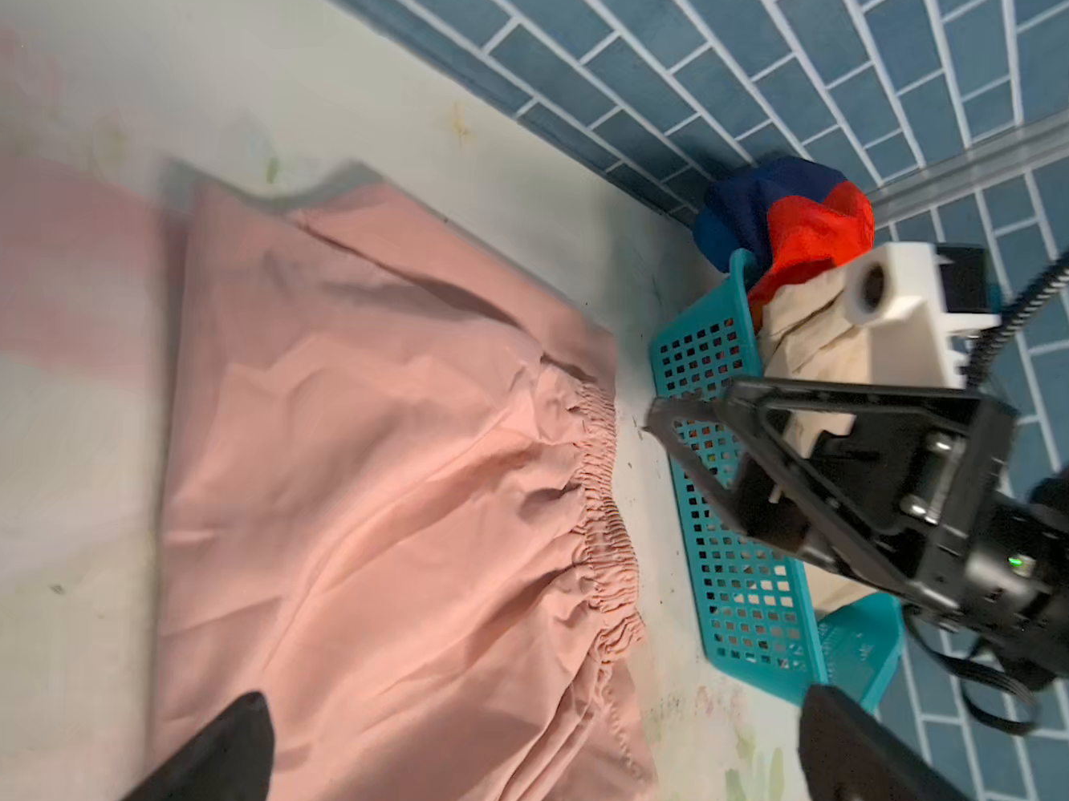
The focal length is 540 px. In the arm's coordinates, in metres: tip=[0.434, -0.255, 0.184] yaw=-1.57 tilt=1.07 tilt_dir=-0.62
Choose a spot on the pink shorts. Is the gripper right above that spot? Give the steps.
Pink shorts: pixel (384, 458)
Where the gripper would land: (201, 650)
Offset right in the picture ~ 0.067 m
Offset up in the picture ~ 0.078 m
Picture right, in the arm's axes = (cos(yaw), sin(yaw)) = (cos(-1.57), sin(-1.57)) = (0.001, -1.000)
Picture up, in the arm's axes = (-sin(yaw), cos(yaw)) = (1.000, 0.001)
Move = offset right * picture right + offset up * picture up = 0.067 * (0.001, -1.000) + 0.078 * (1.000, 0.001) = (0.078, -0.067) m
New position = tip + move = (0.434, -0.255) + (0.078, -0.067) = (0.512, -0.322) m
Distance to move = sqrt(0.078**2 + (-0.067)**2) = 0.103 m
Lined up (within 0.02 m)? 0.103 >= 0.02, so no
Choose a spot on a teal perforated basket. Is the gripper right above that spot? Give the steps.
Teal perforated basket: pixel (745, 590)
Where the gripper would land: (201, 650)
Offset right in the picture ~ 0.371 m
Offset up in the picture ~ 0.019 m
Picture right, in the arm's axes = (cos(yaw), sin(yaw)) = (cos(-1.57), sin(-1.57)) = (0.001, -1.000)
Picture up, in the arm's axes = (-sin(yaw), cos(yaw)) = (1.000, 0.001)
Move = offset right * picture right + offset up * picture up = 0.371 * (0.001, -1.000) + 0.019 * (1.000, 0.001) = (0.019, -0.371) m
New position = tip + move = (0.434, -0.255) + (0.019, -0.371) = (0.453, -0.626) m
Distance to move = sqrt(0.019**2 + (-0.371)**2) = 0.371 m
Lined up (within 0.02 m)? 0.371 >= 0.02, so no
